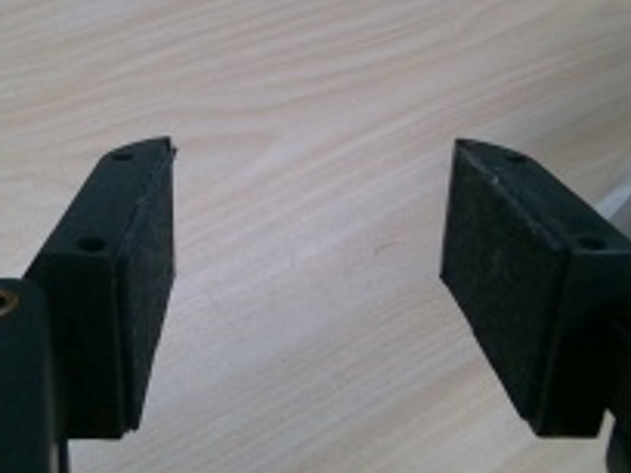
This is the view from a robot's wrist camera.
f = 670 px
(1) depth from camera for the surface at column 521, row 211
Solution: 0.090 meters
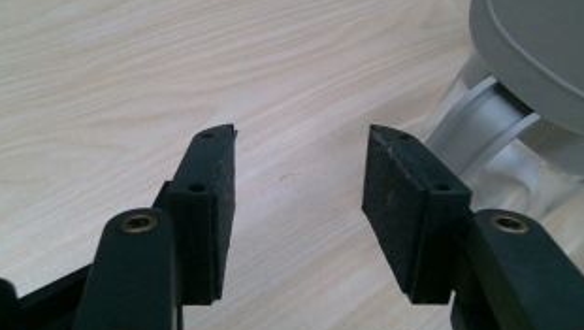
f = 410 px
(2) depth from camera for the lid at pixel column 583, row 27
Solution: 0.124 meters
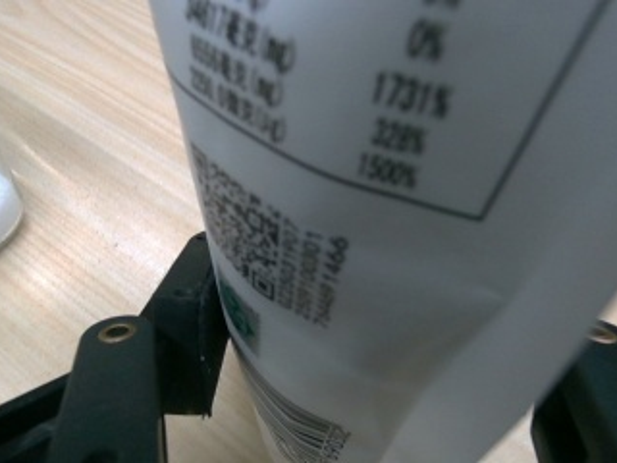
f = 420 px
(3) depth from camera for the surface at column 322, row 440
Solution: 0.080 meters
